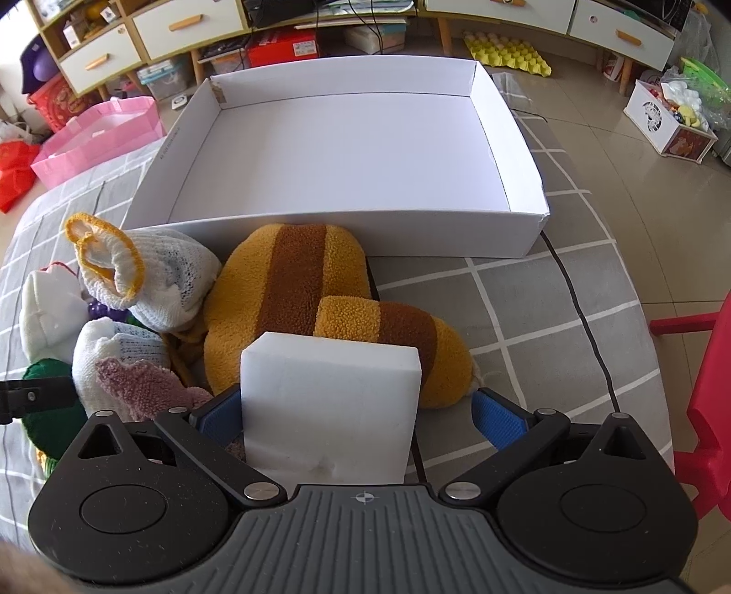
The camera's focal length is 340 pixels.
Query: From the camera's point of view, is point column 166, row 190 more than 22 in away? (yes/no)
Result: no
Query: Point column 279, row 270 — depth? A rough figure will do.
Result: The depth is 17 cm.
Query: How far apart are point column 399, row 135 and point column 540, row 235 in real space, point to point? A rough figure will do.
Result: It comes to 15 cm.
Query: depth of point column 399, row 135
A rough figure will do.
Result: Roughly 28 cm.
